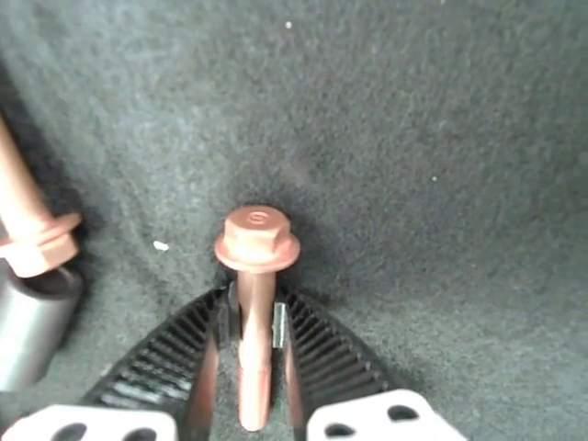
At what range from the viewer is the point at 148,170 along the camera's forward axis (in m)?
0.119

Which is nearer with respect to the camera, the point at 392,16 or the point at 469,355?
the point at 392,16

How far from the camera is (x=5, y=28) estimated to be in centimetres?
10.3

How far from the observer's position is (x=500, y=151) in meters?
0.115

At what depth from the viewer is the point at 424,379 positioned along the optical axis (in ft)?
0.496

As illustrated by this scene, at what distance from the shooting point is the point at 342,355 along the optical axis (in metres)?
0.097

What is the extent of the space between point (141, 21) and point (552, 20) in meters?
0.100

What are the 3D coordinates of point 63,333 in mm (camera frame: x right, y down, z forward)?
(-80, 40, 144)

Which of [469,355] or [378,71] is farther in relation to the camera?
[469,355]

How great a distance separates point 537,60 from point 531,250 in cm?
5.6

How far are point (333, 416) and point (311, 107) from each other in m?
0.074

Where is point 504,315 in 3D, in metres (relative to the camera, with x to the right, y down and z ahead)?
(0.070, 0.032, 0.138)

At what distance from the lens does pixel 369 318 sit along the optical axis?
0.139 m

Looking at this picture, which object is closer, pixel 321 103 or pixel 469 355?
pixel 321 103

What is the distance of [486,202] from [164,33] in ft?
0.324

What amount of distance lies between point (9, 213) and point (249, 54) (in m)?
0.077

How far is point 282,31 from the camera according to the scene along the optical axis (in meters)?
0.103

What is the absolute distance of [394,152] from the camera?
115 millimetres

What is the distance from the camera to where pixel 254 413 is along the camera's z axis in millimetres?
153

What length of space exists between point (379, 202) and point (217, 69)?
58 millimetres

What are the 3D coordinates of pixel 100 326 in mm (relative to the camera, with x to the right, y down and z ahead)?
(-66, 37, 142)
